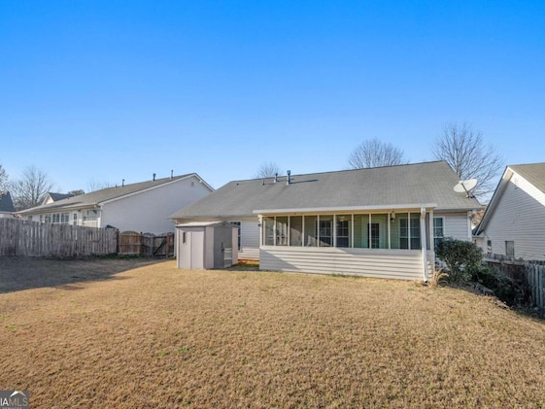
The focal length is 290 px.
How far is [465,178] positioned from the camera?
2636cm

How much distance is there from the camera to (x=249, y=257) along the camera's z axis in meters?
15.4

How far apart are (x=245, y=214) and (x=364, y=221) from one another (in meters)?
6.53

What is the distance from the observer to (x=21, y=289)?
7930 mm

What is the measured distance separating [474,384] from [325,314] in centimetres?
264

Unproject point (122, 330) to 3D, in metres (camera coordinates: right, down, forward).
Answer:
(-2.47, 2.09, 4.81)

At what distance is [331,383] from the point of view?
11.3 ft

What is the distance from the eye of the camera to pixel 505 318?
588 centimetres

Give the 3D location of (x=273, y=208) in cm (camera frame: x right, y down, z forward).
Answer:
(5, 17, 1205)

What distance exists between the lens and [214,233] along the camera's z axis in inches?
493

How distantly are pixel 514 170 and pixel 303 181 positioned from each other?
1064 centimetres

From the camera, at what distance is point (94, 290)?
25.9 ft

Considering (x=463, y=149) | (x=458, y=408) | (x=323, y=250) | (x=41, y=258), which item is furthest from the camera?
(x=463, y=149)

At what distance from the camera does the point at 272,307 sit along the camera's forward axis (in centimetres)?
618

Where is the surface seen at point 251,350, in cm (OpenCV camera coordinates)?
(-31, 212, 420)

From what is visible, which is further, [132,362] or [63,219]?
[63,219]

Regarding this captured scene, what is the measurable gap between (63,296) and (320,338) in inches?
254

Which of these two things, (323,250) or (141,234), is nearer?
(323,250)

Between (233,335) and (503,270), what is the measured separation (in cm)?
1005

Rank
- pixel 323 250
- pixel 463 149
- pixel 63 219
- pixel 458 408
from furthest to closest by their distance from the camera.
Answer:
pixel 463 149 → pixel 63 219 → pixel 323 250 → pixel 458 408

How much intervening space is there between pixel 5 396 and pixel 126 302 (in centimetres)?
342

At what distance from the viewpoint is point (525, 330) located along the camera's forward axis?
5285 mm

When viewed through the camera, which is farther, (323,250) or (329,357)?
(323,250)
